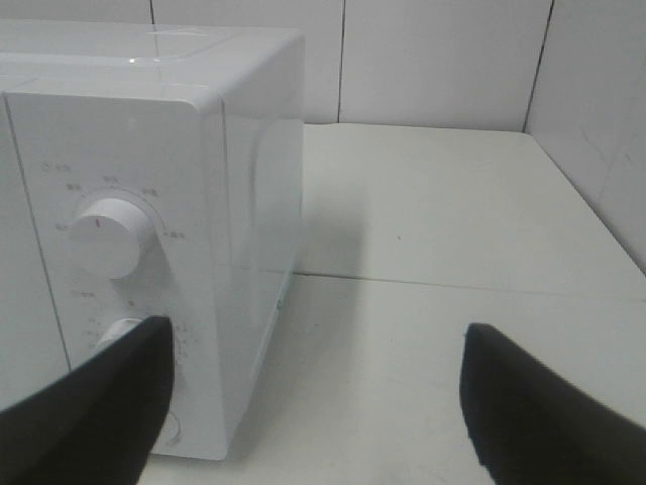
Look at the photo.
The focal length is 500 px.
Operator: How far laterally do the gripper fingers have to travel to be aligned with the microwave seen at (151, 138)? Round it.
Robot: Close to 3 inches left.
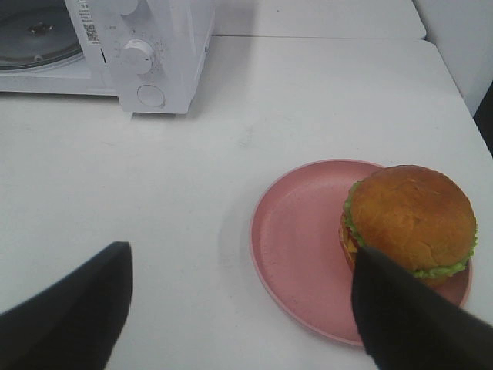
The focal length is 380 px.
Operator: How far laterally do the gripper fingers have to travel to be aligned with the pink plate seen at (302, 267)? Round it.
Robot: Close to 2 inches right.
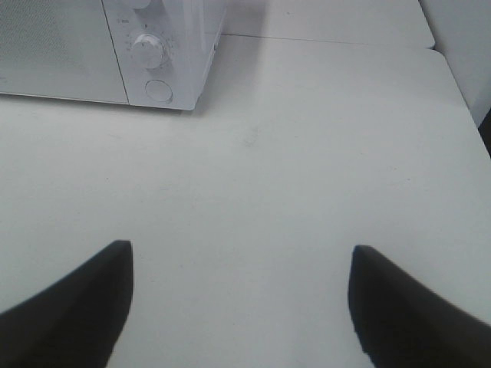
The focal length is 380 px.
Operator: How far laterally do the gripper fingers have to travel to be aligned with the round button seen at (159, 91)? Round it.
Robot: Close to 4 inches left.
